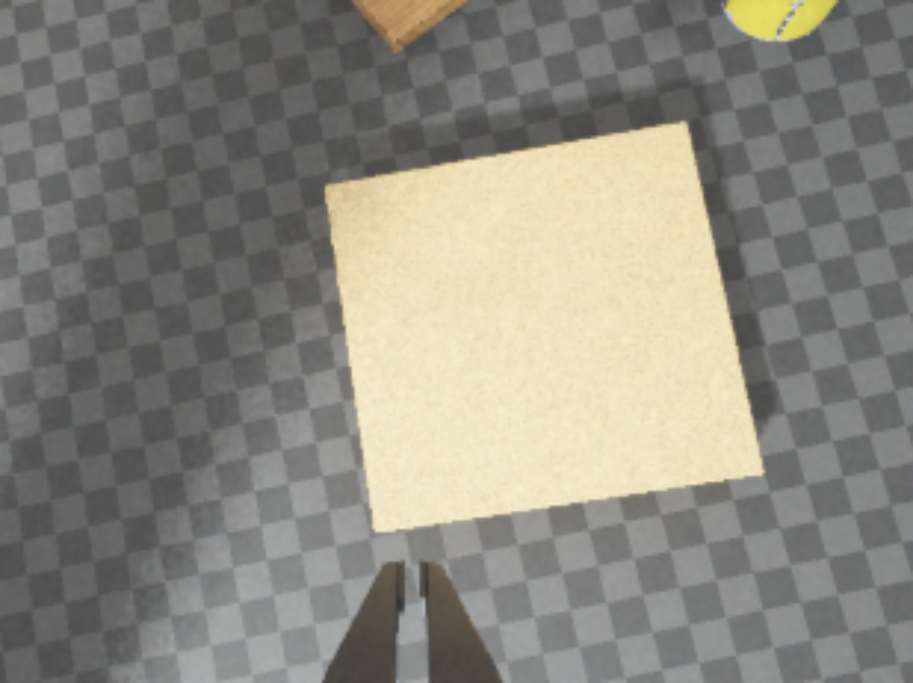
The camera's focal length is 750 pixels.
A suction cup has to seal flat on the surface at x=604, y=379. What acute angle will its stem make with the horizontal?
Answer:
90°
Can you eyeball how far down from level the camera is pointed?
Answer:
76°
